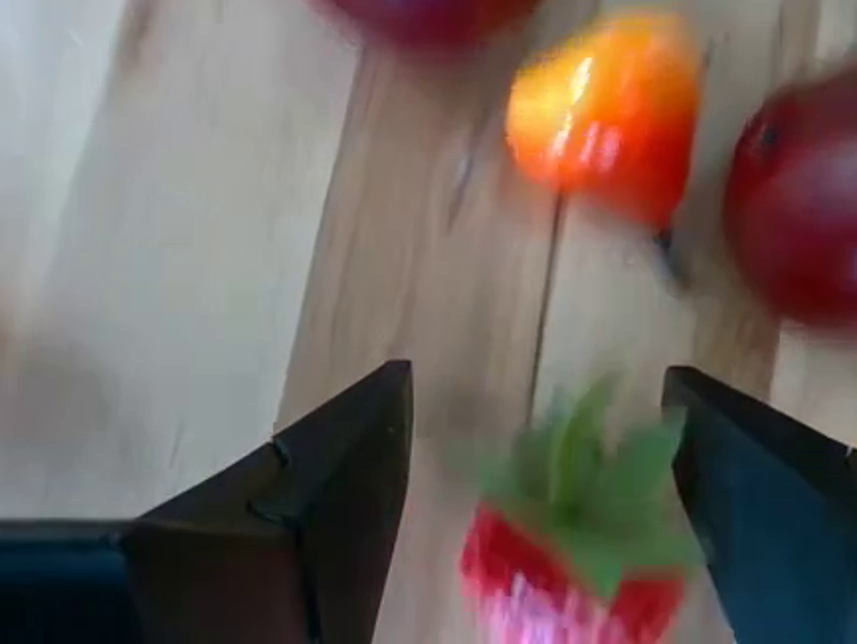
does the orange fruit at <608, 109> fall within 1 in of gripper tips Nope.
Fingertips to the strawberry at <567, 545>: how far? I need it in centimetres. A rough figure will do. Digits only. 3
